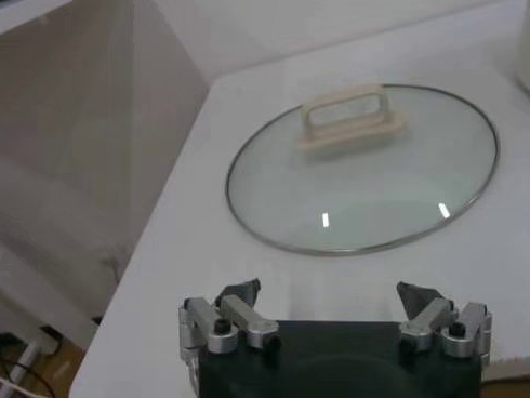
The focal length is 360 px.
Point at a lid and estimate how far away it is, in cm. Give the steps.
Position in the image: (363, 173)
Opposite edges: (228, 204), (496, 136)
Apparent span = sqrt((496 - 228)^2 + (204 - 136)^2) = 276 px
Real span: about 27.3 cm
Distance from the camera = focal length * real span / apparent span = 360 * 27.3 / 276 = 35.6 cm
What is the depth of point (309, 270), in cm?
28.3
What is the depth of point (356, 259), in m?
0.280
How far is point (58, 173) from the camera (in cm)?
81.9
